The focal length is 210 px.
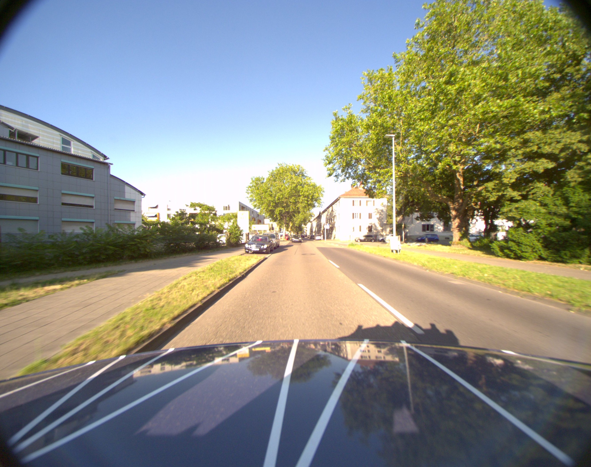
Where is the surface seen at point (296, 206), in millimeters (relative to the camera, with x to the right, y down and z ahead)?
(-91, -6485, 46152)

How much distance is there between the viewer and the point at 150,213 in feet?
230

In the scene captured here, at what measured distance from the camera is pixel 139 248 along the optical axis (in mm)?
10490

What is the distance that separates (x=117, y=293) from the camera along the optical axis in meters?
5.46

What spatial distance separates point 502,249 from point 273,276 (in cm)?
1402

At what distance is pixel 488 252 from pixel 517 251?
5.10 meters

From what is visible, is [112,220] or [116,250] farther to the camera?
[112,220]

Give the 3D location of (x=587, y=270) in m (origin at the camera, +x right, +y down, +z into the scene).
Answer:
(12.32, 1.46, 8.80)

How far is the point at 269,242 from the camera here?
16.7m

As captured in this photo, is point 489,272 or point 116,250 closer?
point 489,272

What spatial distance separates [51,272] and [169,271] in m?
4.12

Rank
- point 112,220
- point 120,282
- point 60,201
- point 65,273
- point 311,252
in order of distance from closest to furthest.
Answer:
1. point 120,282
2. point 65,273
3. point 311,252
4. point 60,201
5. point 112,220

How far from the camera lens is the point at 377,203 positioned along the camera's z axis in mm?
46137

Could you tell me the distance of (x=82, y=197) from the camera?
24.4 meters

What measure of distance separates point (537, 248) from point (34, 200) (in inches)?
1791

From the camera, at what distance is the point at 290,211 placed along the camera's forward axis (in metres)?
51.4

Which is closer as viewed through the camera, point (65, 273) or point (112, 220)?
point (65, 273)

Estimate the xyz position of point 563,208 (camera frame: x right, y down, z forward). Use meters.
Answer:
(12.89, -1.32, 10.03)

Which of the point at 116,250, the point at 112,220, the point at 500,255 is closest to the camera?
the point at 116,250

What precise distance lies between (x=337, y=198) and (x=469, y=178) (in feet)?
93.9

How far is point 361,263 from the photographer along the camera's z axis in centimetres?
1140

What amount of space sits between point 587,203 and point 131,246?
2126 cm

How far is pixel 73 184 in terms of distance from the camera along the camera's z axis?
23583mm
